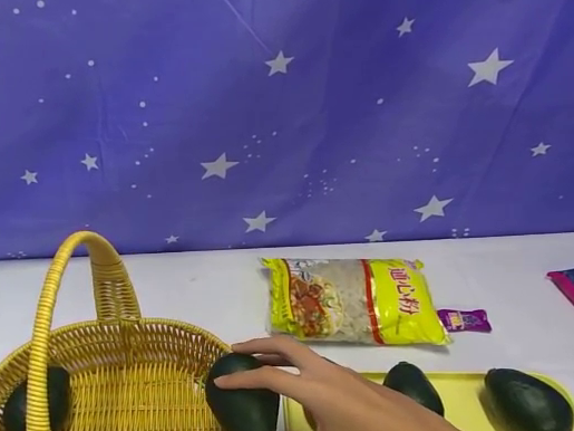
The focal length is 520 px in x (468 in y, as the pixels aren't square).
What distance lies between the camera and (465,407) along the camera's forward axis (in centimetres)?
58.0

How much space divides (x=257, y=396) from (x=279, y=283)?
25.8cm

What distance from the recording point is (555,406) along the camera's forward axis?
0.525m

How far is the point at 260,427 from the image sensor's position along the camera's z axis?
1.334 feet

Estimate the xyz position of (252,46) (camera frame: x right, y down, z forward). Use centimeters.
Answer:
(-3.6, -17.6, 52.8)

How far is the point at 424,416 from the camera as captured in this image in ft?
1.233

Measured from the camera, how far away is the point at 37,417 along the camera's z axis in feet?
0.891

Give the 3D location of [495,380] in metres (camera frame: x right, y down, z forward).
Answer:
(0.213, 0.190, 0.557)

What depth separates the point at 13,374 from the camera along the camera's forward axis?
48.1 cm

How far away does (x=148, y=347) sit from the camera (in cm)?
55.6

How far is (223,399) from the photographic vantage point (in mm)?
409

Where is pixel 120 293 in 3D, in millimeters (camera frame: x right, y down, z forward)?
(-167, 86, 504)

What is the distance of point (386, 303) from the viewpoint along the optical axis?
24.83 inches
